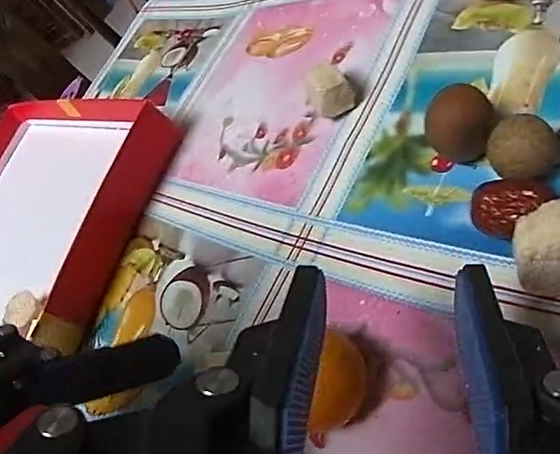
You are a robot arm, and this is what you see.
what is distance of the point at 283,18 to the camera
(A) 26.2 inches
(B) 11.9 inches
(B)

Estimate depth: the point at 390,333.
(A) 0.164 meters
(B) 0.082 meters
(A)

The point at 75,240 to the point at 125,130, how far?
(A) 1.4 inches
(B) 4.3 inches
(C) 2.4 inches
(B)

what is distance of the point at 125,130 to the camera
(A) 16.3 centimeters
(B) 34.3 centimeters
(B)

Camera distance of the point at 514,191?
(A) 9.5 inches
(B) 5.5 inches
(B)

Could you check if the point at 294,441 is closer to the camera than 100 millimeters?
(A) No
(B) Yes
(B)

